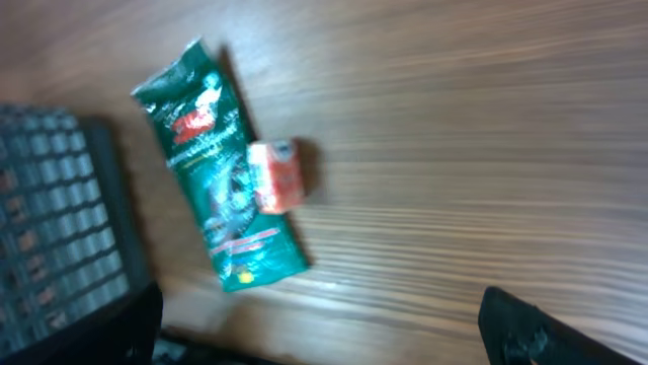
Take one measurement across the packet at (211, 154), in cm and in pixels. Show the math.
Physical size ≈ 28.8 cm
Edges: (170, 65), (271, 282)
Size in the image = √((271 − 170)² + (282 − 65)²) = 239 px
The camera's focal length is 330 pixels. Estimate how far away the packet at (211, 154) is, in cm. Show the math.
Depth = focal length × physical size / size in the image = 330 × 28.8 / 239 = 39.8 cm
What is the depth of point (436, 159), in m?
0.31
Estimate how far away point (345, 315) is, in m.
0.39
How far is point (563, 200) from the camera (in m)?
0.27
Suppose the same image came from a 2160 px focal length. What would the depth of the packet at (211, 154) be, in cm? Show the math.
Depth = focal length × physical size / size in the image = 2160 × 28.8 / 239 = 260.3 cm
